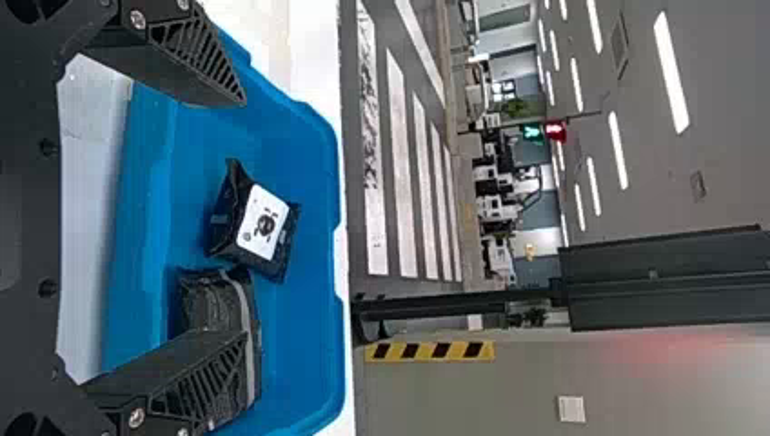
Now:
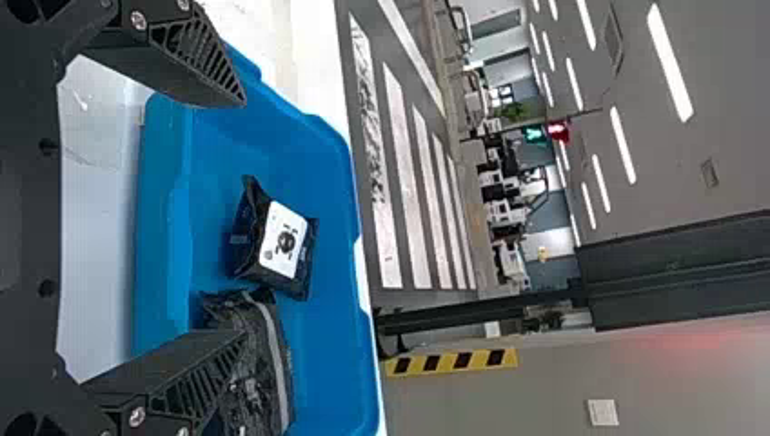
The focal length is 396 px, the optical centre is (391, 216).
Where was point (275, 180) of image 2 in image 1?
[259, 163]
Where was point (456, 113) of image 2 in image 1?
[457, 104]
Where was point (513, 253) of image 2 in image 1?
[501, 249]
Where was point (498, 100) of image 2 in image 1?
[500, 95]
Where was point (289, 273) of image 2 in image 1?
[267, 255]
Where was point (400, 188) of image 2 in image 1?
[393, 174]
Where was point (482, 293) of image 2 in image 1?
[467, 286]
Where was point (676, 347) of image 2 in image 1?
[648, 352]
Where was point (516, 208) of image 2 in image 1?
[508, 204]
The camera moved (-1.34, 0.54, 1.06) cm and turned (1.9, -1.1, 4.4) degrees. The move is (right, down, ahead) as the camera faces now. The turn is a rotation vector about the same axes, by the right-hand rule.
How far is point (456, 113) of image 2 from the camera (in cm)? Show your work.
In image 1: (457, 104)
Lens distortion: small
With the camera's turn undone = (457, 104) rotated by (-1.9, 1.1, -4.4) degrees = (456, 113)
Disparity in x = 456 − 456 = 0 px, too small to triangulate
Depth by eye ≈ 744.8 cm
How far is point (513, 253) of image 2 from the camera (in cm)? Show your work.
In image 1: (501, 249)
Lens distortion: small
With the camera's turn undone = (501, 249) rotated by (-1.9, 1.1, -4.4) degrees = (512, 254)
Disparity in x = 512 − 513 = -1 px, too small to triangulate
Depth by eye ≈ 950.2 cm
